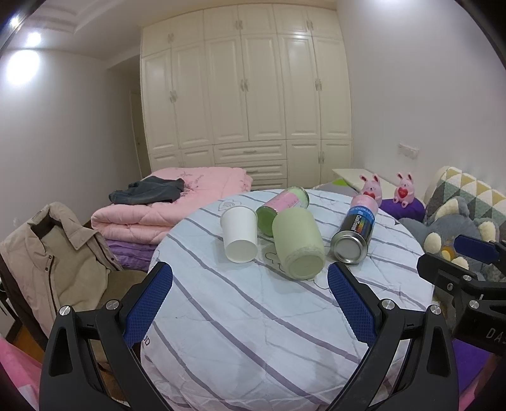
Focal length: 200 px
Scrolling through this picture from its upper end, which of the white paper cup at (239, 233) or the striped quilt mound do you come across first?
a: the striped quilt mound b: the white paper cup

b

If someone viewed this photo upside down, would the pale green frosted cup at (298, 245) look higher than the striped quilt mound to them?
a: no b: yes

a

